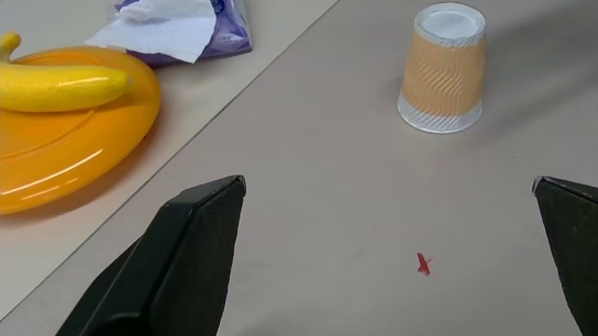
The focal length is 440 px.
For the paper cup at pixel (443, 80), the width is 0.058 metres.
